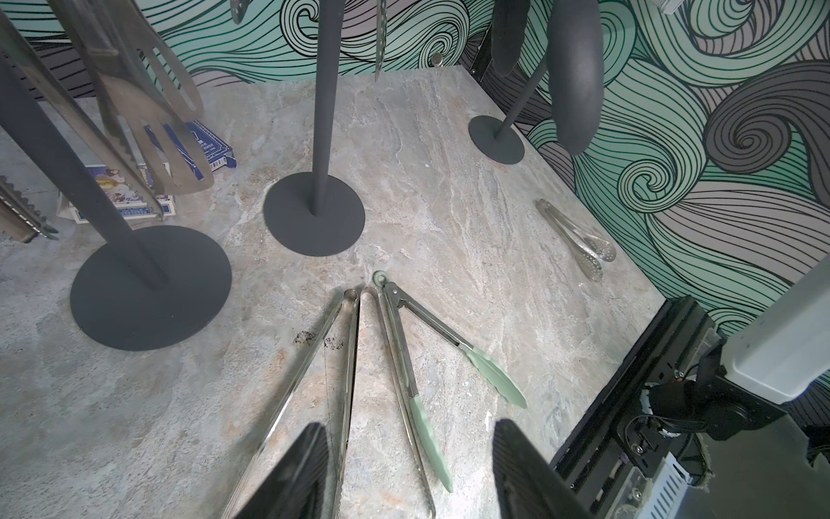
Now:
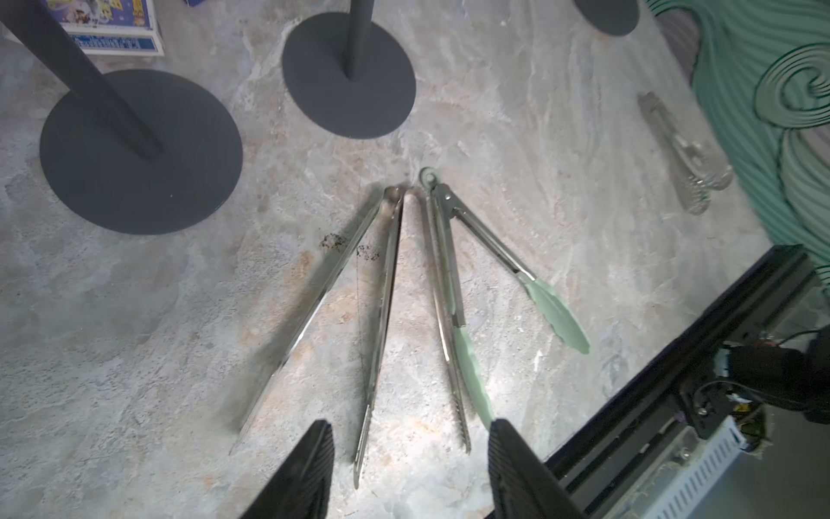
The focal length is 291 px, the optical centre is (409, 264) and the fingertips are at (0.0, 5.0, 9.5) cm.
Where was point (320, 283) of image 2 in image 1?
[293, 374]
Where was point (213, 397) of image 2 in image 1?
[196, 491]
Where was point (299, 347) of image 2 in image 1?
[275, 433]
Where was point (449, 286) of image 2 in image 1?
[402, 363]
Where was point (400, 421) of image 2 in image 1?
[368, 494]
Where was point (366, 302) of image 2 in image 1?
[334, 386]
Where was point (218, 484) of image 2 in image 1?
out of view
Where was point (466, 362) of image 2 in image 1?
[421, 427]
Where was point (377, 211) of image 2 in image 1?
[339, 309]
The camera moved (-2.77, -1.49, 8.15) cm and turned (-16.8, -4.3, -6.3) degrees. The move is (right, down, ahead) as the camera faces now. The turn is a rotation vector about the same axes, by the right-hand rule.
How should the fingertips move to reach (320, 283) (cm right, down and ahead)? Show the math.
Same point in image 1: (293, 374)
Lens distortion: small, but non-square pixels can throw off triangulation
Depth ≈ 27.3 cm
Right of the camera ≈ -8.3 cm
Down from the camera ≈ 1.6 cm
Offset = (right, down, depth) − fingertips = (-8.3, 1.6, 27.3) − (0.0, 5.0, 9.5) = (-8.3, -3.4, 17.8) cm
Between the fingers? no
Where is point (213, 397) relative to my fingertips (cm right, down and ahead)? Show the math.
Same point in image 1: (196, 491)
Lens distortion: small, but non-square pixels can throw off triangulation
Depth ≈ 23.4 cm
Right of the camera ≈ -15.8 cm
Down from the camera ≈ 10.0 cm
Offset = (right, down, depth) − fingertips = (-15.8, 10.0, 23.4) − (0.0, 5.0, 9.5) = (-15.8, 5.0, 13.9) cm
Between the fingers? no
